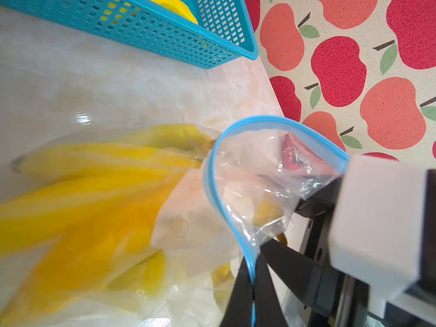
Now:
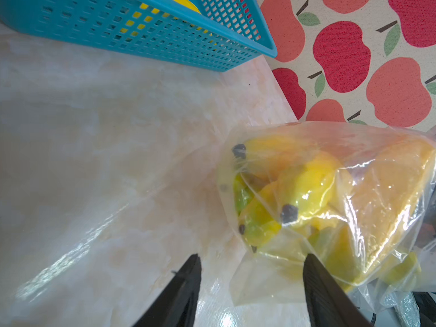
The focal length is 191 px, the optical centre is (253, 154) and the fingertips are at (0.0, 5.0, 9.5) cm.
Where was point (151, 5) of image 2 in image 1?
out of view
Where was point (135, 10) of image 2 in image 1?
[109, 1]
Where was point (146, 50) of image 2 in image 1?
[126, 38]
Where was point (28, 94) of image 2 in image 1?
out of view
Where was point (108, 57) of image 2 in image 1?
[83, 37]
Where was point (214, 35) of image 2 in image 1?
[189, 33]
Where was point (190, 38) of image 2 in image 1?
[168, 33]
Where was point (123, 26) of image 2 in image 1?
[102, 14]
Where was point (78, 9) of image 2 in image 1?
out of view
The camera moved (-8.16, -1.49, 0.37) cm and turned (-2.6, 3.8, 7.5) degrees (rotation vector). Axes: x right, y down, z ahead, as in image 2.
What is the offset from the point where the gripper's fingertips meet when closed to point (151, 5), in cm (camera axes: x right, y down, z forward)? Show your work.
Same point in image 1: out of view, so can't triangulate
Depth by eye ≈ 15.8 cm
Right of the camera ≈ -8.4 cm
Down from the camera ≈ -11.5 cm
Offset = (right, down, depth) − fingertips = (-8.4, -11.5, 15.8) − (0.0, 5.0, 9.5) = (-8.4, -16.5, 6.3) cm
Between the fingers? no
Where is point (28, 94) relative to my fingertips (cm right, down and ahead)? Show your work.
Same point in image 1: out of view, so can't triangulate
Depth by eye ≈ 15.6 cm
Right of the camera ≈ -18.4 cm
Down from the camera ≈ -4.6 cm
Offset = (right, down, depth) − fingertips = (-18.4, -4.6, 15.6) − (0.0, 5.0, 9.5) = (-18.4, -9.6, 6.1) cm
Between the fingers? no
